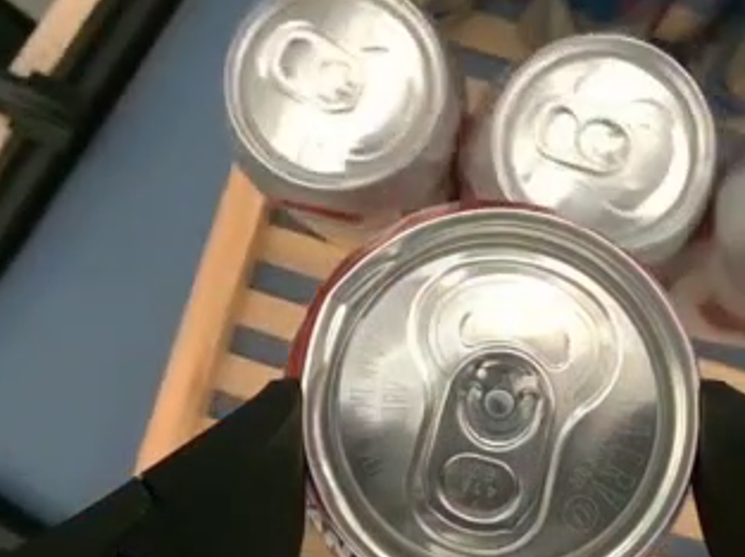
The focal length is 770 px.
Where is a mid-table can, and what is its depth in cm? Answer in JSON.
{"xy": [343, 86], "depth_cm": 20.2}
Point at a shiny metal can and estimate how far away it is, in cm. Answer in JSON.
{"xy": [493, 360], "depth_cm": 10.8}
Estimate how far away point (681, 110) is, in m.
0.201
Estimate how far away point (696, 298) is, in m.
0.231
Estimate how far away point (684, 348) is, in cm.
10.6
